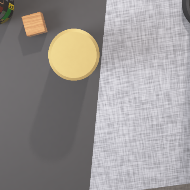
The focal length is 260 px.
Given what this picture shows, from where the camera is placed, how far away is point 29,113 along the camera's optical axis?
0.46 m

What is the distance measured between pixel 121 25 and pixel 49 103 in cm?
18.5

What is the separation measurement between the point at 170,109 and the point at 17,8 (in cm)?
31.8

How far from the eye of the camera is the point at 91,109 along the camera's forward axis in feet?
1.53

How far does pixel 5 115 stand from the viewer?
1.504ft

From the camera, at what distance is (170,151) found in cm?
49.1

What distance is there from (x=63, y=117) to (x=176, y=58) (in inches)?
8.70

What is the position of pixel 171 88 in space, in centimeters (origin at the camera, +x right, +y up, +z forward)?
(13.4, 1.1, 46.8)

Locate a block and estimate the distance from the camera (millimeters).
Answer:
(34,24), 401 millimeters

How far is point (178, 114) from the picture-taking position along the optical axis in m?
0.48

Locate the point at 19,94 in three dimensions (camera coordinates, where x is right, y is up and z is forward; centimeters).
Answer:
(-13.6, 0.0, 45.3)

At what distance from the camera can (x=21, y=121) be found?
0.46 meters

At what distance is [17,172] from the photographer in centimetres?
48.1

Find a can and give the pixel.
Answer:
(73, 54)

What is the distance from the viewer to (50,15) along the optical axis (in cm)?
43.0
